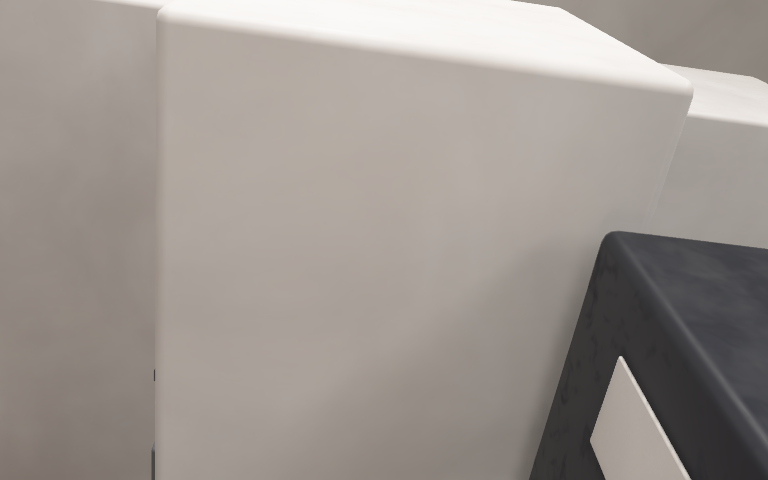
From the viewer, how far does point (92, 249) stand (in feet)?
4.725

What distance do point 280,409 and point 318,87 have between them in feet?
1.272

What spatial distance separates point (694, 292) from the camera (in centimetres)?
55.8

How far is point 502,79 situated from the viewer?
668mm

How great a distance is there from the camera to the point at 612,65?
0.691 meters

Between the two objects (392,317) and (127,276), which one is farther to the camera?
(127,276)

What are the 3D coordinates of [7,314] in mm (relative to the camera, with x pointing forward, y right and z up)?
(1503, -804, -159)

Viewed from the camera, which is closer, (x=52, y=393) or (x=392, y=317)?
(x=392, y=317)

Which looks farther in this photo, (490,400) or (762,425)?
(490,400)

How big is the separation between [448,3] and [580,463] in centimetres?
62.3

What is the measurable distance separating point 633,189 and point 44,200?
1144 mm

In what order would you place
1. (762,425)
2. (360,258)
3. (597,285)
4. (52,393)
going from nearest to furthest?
1. (762,425)
2. (597,285)
3. (360,258)
4. (52,393)

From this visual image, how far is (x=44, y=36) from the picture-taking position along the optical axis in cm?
125.5

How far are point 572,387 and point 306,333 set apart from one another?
11.48 inches

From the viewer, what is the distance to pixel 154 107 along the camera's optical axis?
131.5 cm

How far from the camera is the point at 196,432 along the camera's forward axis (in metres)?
0.846

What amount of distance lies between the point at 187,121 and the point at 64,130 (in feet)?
2.549

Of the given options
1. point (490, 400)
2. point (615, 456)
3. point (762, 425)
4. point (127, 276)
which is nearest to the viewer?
point (762, 425)

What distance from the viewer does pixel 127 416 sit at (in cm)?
162.8

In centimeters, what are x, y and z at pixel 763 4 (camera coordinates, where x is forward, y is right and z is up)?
(263.6, 142.1, 88.2)

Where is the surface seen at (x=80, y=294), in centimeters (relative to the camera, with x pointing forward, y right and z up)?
(148.5, -64.0, -11.5)

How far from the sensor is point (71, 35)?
1.255 meters

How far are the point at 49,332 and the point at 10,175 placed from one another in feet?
1.187
